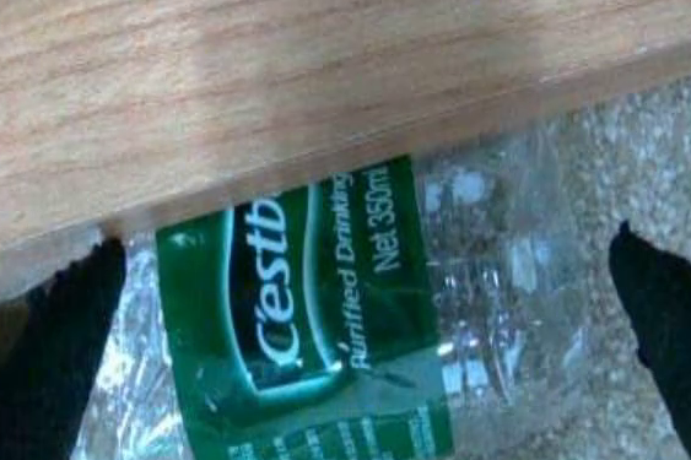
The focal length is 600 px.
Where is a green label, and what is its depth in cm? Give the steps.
Position in the image: (300, 319)
Edge pixels: (175, 374), (434, 308)
Size in the image = √((434 - 175)² + (374 - 308)²) = 267 px
True size ≈ 5.2 cm
Distance = focal length · true size / size in the image = 600 · 5.2 / 267 = 11.7 cm
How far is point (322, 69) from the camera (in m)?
0.108
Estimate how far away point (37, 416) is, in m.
0.094
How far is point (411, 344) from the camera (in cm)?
11.5
